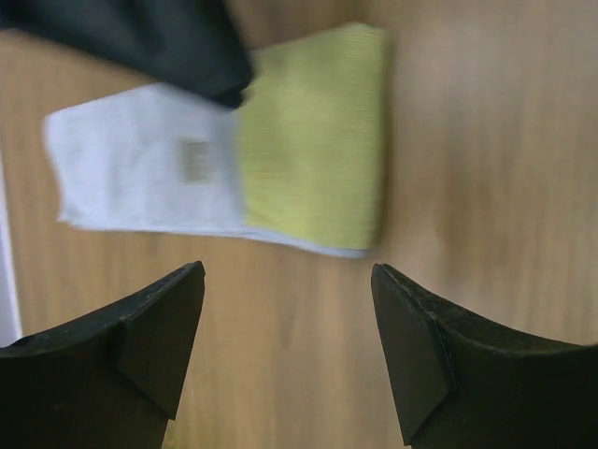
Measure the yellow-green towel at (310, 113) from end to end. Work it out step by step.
Real size ≈ 12.2 cm
Endpoints: (307, 240), (313, 35)
Size in the image = √((313 − 307)² + (240 − 35)²) = 205 px
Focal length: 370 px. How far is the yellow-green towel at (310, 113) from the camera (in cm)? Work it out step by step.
Depth = focal length × real size ÷ size in the image = 370 × 12.2 ÷ 205 = 22.0 cm
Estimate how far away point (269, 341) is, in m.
0.280
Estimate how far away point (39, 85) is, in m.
0.407
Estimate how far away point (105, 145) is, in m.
0.353
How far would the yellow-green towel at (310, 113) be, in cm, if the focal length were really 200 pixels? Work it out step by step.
Depth = focal length × real size ÷ size in the image = 200 × 12.2 ÷ 205 = 11.9 cm
